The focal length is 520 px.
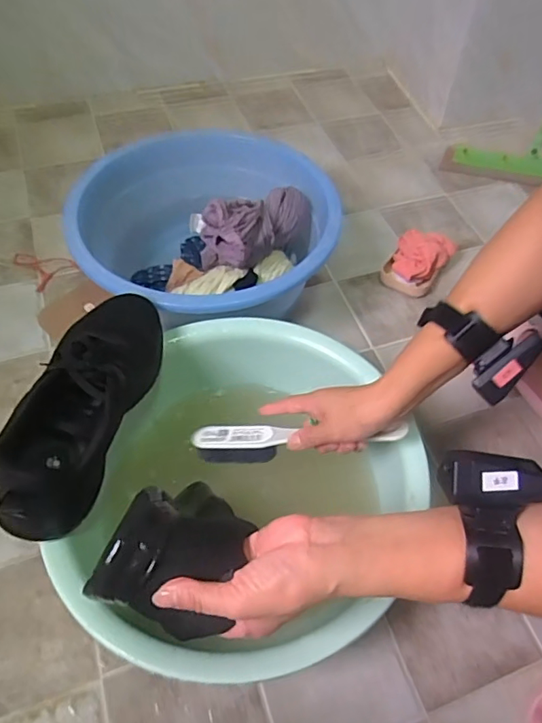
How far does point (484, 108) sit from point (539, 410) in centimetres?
78.3

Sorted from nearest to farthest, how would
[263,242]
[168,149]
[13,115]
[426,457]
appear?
[426,457] < [263,242] < [168,149] < [13,115]

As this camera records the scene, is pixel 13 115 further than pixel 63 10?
Yes

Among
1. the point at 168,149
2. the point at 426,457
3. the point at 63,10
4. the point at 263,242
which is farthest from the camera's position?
the point at 63,10

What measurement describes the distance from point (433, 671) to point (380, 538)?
0.994 feet

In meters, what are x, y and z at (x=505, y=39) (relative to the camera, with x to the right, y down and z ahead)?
(0.480, -0.656, 1.068)

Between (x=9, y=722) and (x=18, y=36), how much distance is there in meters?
1.166

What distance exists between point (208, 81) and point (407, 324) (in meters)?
0.805

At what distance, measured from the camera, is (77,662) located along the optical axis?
55.6 cm

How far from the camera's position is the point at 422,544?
0.333 m

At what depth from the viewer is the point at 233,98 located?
4.054 ft

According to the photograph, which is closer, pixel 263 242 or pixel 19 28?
pixel 263 242

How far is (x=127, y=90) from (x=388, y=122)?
1.907 feet

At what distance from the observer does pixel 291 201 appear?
2.511 ft

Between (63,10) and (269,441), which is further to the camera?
(63,10)

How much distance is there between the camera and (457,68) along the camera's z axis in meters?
1.088

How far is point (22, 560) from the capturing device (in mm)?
609

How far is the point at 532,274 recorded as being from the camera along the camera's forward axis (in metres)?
0.418

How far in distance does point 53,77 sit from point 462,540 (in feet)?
4.089

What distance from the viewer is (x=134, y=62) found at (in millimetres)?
1195

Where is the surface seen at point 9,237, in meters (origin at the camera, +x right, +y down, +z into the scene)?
(-0.447, -0.211, 0.941)

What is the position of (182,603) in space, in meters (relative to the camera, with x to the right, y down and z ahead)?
(-0.059, 0.162, 0.344)

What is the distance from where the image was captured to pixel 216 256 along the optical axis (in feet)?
2.361
